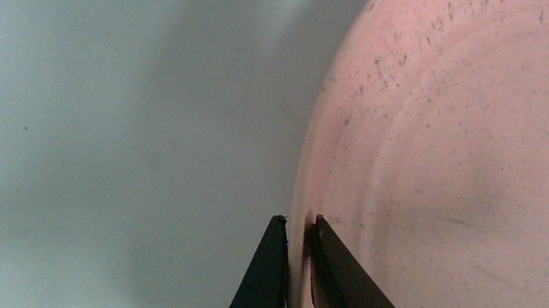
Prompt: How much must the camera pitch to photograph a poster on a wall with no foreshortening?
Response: 80°.

